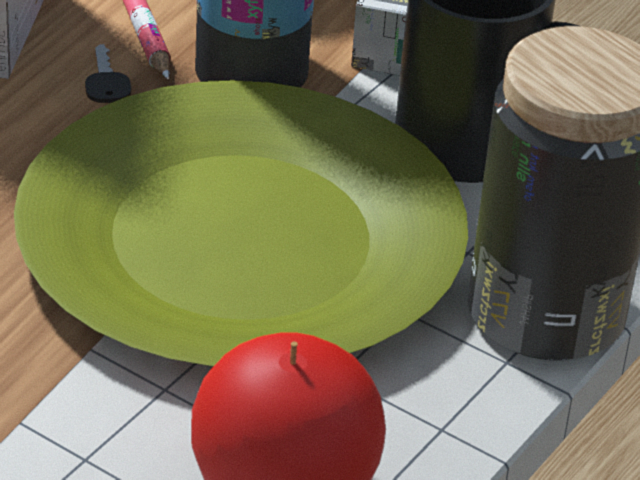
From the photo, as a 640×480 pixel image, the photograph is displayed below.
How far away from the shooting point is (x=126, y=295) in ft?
3.295

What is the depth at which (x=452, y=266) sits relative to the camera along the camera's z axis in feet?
3.352

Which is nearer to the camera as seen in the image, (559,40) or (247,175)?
(559,40)

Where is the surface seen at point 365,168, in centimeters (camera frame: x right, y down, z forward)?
(2.2, -3.5, 108.6)

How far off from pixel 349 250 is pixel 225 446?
0.642ft

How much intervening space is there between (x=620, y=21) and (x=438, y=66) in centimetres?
177.2

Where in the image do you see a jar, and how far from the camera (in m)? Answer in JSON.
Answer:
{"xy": [560, 196], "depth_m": 0.935}

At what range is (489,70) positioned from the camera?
3.464 ft

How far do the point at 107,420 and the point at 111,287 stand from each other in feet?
0.252

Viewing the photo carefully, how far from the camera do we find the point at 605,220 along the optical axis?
37.17 inches

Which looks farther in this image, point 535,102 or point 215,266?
point 215,266

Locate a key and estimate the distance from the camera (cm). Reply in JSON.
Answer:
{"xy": [106, 80], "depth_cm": 114.2}

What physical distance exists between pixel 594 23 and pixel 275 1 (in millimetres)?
1730

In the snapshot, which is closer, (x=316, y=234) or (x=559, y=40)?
(x=559, y=40)

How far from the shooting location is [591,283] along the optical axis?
96.6 cm

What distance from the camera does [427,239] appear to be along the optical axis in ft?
3.419

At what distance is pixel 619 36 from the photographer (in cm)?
95.7

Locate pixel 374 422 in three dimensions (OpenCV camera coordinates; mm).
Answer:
(22, 73, 886)

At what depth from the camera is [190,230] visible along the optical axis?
1.050 m
